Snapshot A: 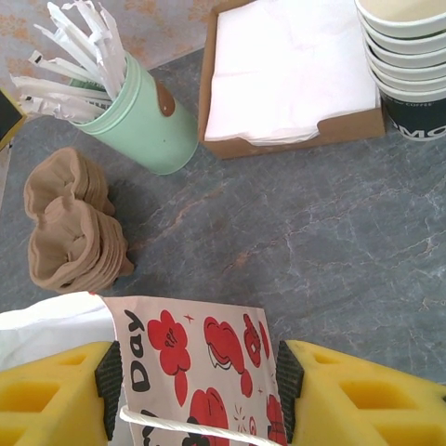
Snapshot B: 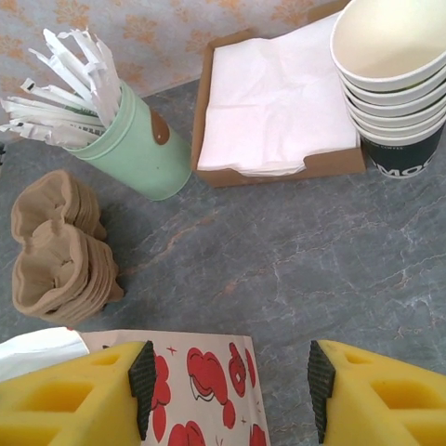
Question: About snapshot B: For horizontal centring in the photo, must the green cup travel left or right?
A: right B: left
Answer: A

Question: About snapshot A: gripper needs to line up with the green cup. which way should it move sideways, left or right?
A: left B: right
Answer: A

